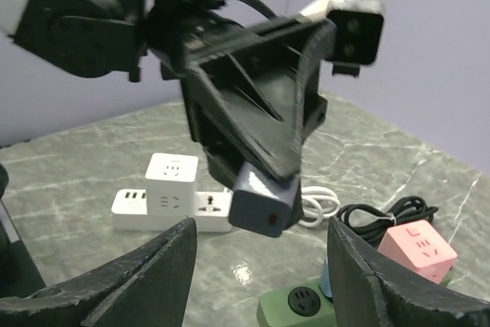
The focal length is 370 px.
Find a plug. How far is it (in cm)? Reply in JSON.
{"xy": [266, 206], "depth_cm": 16.7}
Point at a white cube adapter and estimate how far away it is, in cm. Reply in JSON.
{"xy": [171, 171], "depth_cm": 44.9}
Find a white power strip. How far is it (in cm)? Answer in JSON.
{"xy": [212, 224], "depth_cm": 49.5}
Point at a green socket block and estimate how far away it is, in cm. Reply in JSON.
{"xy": [295, 308], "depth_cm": 39.3}
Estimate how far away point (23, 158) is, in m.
0.580
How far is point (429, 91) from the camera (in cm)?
72.7
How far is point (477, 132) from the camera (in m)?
0.685
